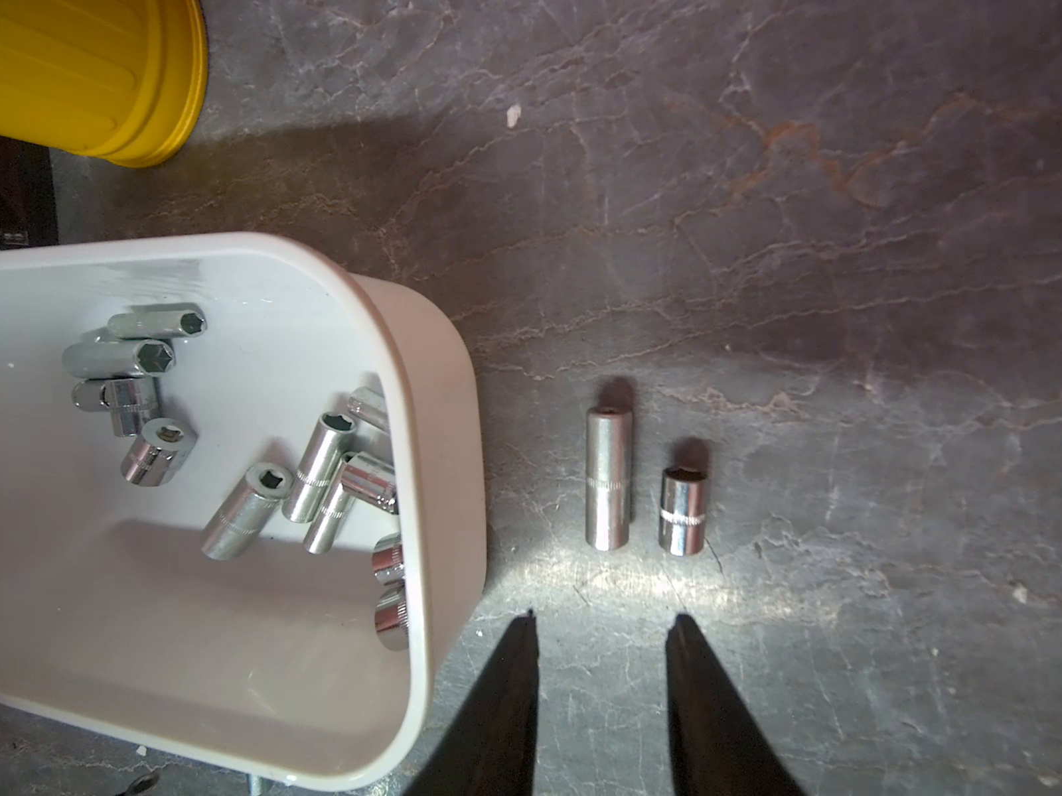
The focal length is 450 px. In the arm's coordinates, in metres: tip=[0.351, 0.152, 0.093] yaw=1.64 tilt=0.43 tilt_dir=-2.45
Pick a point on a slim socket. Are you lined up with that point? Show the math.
Slim socket: at (610, 421)
Spot straight below the gripper: (652, 506)
Gap right in the picture: about -0.014 m
Gap up in the picture: about 0.033 m
Picture right, in the arm's axes = (cos(yaw), sin(yaw)) = (cos(1.64), sin(1.64)) = (-0.069, 0.998)
Picture up, in the arm's axes = (-sin(yaw), cos(yaw)) = (-0.998, -0.069)
Move = gap right * picture right + gap up * picture up = -0.014 * (-0.069, 0.998) + 0.033 * (-0.998, -0.069) = (-0.032, -0.016) m
Target = tip + move = (0.351, 0.152) + (-0.032, -0.016) = (0.319, 0.136) m
Distance to move = sqrt((-0.032)^2 + (-0.016)^2) = 0.036 m
Lined up (within 0.02 m)? 0.036 >= 0.02, so no
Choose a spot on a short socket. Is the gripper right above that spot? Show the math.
Short socket: at (242, 515)
Spot straight below the gripper: (652, 506)
Gap right in the picture: about -0.181 m
Gap up in the picture: about -0.014 m
Picture right, in the arm's axes = (cos(yaw), sin(yaw)) = (cos(1.64), sin(1.64)) = (-0.069, 0.998)
Picture up, in the arm's axes = (-sin(yaw), cos(yaw)) = (-0.998, -0.069)
Move = gap right * picture right + gap up * picture up = -0.181 * (-0.069, 0.998) + (-0.014) * (-0.998, -0.069) = (0.026, -0.180) m
Target = tip + move = (0.351, 0.152) + (0.026, -0.180) = (0.377, -0.028) m
Distance to move = sqrt(0.026^2 + (-0.180)^2) = 0.182 m
Lined up (within 0.02 m)? 0.182 >= 0.02, so no
